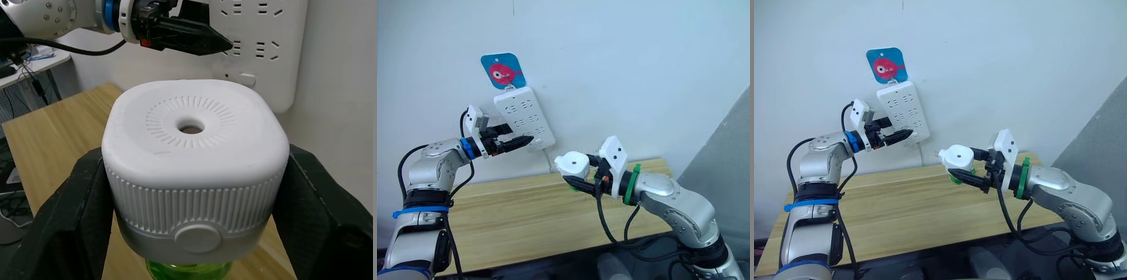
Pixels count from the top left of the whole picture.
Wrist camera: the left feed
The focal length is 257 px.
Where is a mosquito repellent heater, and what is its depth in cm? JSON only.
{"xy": [193, 168], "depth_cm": 6.3}
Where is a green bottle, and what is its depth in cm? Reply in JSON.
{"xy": [187, 269], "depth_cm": 8.4}
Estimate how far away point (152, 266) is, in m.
0.09
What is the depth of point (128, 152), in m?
0.07
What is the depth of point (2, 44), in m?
0.24
